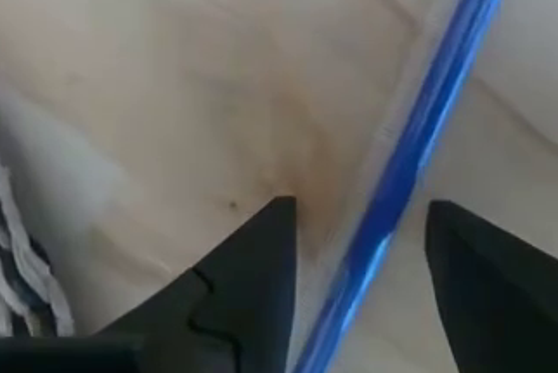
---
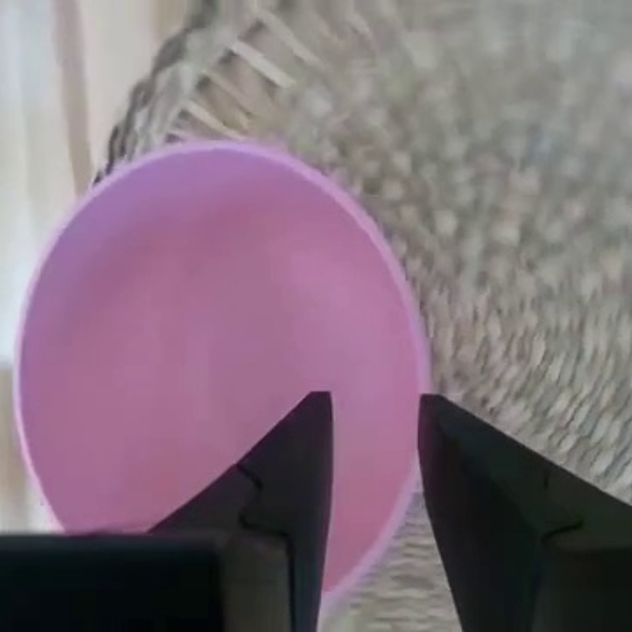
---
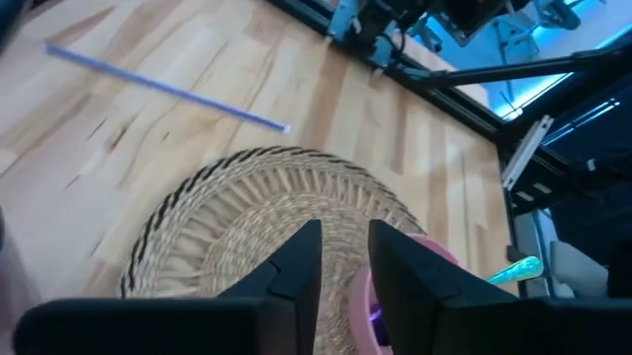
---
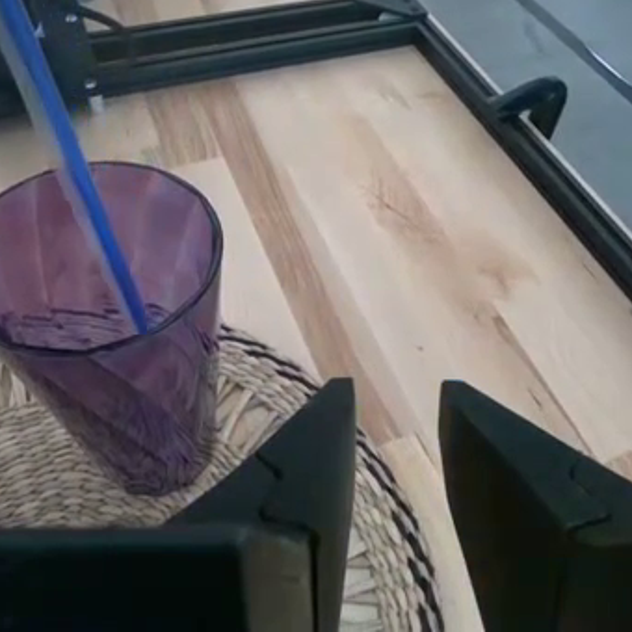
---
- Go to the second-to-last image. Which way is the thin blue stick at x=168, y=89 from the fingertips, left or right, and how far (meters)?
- left 0.19m
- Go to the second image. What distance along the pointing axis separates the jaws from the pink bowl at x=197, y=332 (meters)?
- 0.12m
